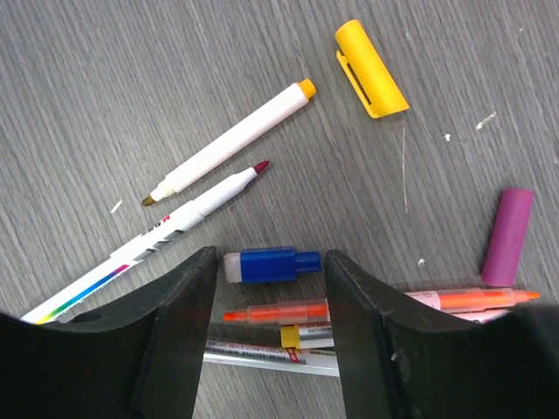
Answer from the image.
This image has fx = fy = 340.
Once the photo is flipped left to right, which side of the frame holds the purple cap at (513, 213), left or right? left
After rotating the image 180 degrees, does the purple cap at (513, 213) appear to the left of the yellow cap at (365, 70)? yes
If this image loads line by line from the bottom up, which of the blue pen cap at (272, 264) or the yellow cap at (365, 70) appears on screen first? the blue pen cap
If you push the yellow cap at (365, 70) toward the centre of the photo, on which side of it are you, left or right? right
